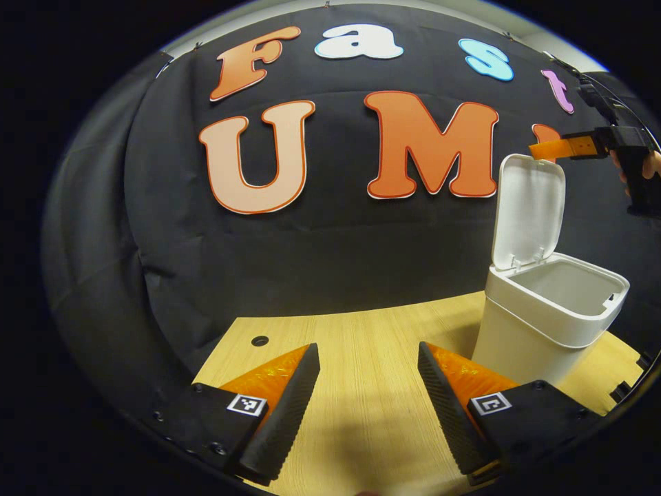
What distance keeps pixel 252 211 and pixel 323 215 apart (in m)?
0.182

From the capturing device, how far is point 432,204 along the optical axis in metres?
0.511

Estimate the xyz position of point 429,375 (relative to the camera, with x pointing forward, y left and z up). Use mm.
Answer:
(100, -55, -86)

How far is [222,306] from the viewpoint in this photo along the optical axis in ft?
2.071

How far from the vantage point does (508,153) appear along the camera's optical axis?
42.9 centimetres

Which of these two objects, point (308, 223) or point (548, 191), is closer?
point (548, 191)

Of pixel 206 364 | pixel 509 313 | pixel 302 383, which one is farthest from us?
pixel 206 364

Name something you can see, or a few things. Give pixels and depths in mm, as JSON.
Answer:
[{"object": "desk", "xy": [367, 345], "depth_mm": 499}]

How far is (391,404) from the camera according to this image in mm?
313

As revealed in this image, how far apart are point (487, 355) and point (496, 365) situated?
32 millimetres

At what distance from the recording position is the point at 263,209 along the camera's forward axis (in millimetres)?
527

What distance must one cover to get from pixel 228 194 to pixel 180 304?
0.371m

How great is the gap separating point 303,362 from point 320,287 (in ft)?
1.591

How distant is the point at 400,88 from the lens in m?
0.399

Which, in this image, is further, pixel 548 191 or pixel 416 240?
pixel 416 240

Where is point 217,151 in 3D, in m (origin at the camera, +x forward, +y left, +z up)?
(0.477, 0.308, 0.282)

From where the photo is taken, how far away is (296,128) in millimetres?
454

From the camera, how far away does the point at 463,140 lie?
1.444 feet
